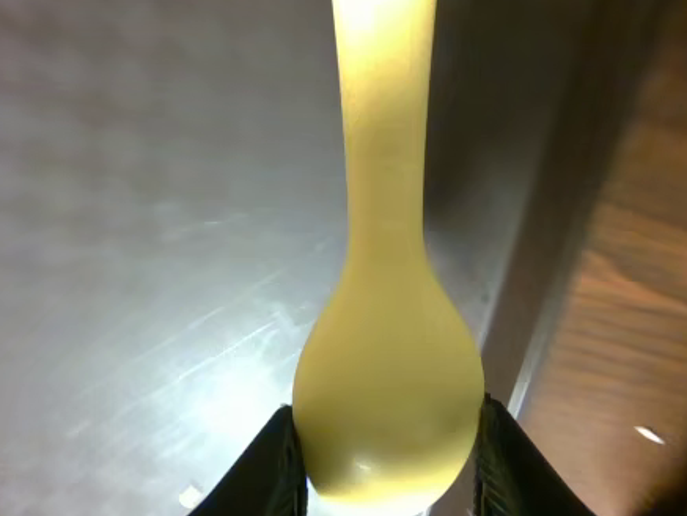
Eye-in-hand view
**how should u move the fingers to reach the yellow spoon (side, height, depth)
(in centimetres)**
0.2 cm right; 1.7 cm up; 0.4 cm back

